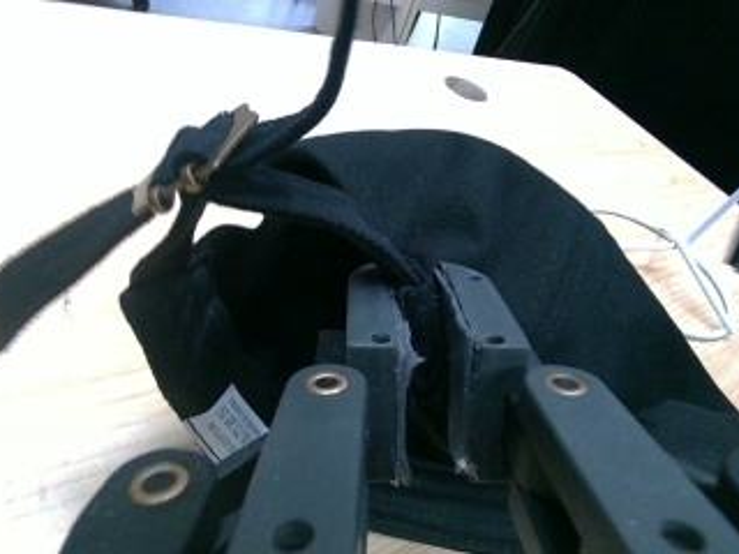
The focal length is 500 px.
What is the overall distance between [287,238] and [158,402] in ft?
0.322

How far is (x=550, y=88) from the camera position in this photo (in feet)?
1.983

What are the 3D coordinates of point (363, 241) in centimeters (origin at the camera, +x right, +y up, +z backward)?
(-0.1, 0.7, -10.2)

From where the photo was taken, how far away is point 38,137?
271mm

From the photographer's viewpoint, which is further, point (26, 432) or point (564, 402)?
point (26, 432)

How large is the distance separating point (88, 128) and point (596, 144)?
1.549ft

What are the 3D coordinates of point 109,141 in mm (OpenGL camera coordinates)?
(-151, 78, -287)

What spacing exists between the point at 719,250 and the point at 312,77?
0.389 metres

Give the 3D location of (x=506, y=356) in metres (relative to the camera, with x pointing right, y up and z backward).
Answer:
(0.022, -0.013, -0.079)

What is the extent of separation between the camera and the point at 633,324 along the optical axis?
17.1cm

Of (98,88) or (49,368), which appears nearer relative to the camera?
(49,368)

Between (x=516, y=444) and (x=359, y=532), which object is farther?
(x=516, y=444)

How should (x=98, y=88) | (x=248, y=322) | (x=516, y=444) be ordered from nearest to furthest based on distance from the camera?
(x=516, y=444) < (x=248, y=322) < (x=98, y=88)

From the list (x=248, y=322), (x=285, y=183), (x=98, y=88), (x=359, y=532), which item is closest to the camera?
(x=359, y=532)

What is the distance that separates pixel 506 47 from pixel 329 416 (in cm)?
157.5

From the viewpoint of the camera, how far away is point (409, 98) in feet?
1.509

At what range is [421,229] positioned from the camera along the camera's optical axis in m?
0.135

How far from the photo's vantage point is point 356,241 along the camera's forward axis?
4.01 inches

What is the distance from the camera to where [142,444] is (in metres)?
0.181

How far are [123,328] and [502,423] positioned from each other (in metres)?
0.179

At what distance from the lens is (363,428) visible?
0.206 ft

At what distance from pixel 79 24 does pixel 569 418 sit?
43.9cm

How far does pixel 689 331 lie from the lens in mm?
340
